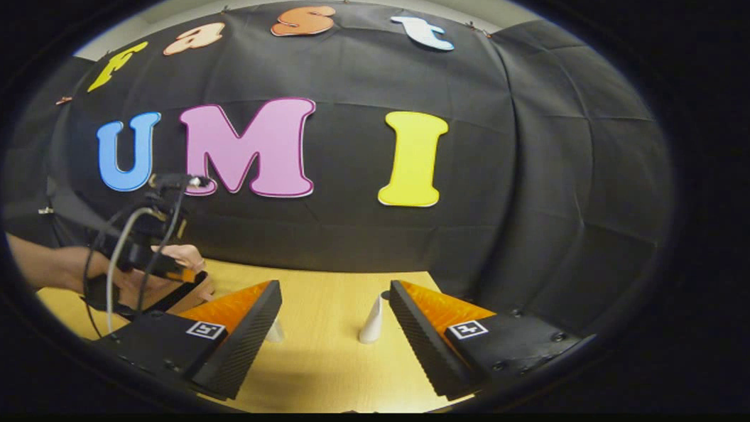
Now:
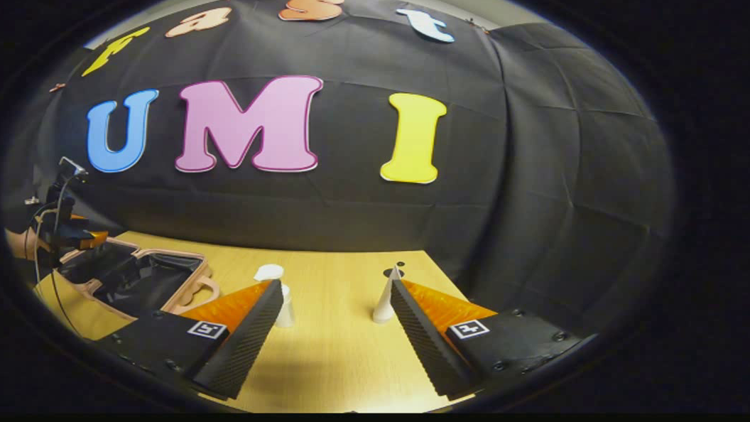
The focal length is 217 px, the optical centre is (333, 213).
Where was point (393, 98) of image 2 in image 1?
[389, 117]
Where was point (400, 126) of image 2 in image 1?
[398, 148]
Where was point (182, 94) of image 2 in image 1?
[182, 118]
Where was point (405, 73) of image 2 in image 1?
[403, 88]
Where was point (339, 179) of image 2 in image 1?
[336, 204]
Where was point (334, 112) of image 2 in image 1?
[328, 135]
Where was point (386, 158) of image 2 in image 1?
[384, 181]
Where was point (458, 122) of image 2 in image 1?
[461, 139]
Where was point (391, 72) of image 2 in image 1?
[387, 88]
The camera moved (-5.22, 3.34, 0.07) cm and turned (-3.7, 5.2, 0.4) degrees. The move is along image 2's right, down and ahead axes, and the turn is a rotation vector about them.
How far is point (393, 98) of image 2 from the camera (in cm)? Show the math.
Match in image 1: (389, 117)
Lens distortion: too large to triangulate
Depth by eye ≈ 40.4 cm
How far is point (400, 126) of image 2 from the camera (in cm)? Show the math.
Match in image 1: (398, 148)
Lens distortion: too large to triangulate
Depth by eye ≈ 43.8 cm
